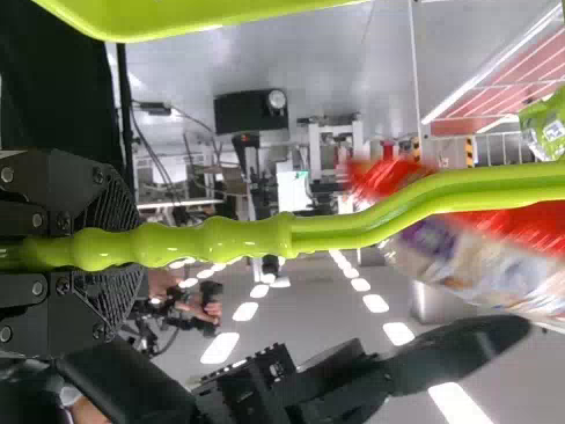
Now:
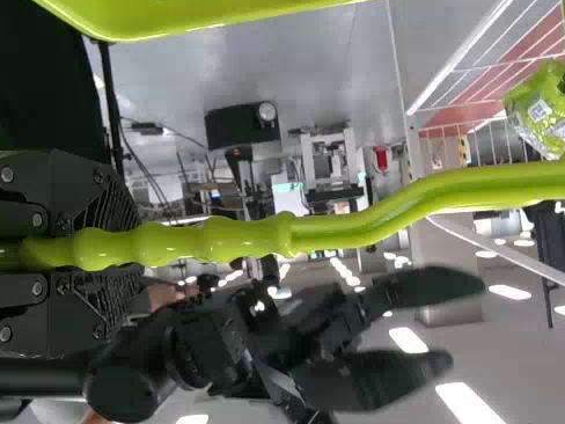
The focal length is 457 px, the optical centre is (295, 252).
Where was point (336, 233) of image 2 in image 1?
moved
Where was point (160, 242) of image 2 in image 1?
moved
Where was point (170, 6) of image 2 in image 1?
moved
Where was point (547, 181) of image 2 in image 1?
moved
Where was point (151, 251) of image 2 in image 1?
moved
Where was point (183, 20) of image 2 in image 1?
moved
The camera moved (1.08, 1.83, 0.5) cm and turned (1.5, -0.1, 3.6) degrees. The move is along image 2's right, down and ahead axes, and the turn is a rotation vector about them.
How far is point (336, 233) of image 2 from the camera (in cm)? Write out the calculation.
In image 1: it moved, so can't triangulate
Estimated depth ~ 15.6 cm
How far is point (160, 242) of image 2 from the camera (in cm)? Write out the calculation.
In image 1: it moved, so can't triangulate
Estimated depth ~ 15.1 cm
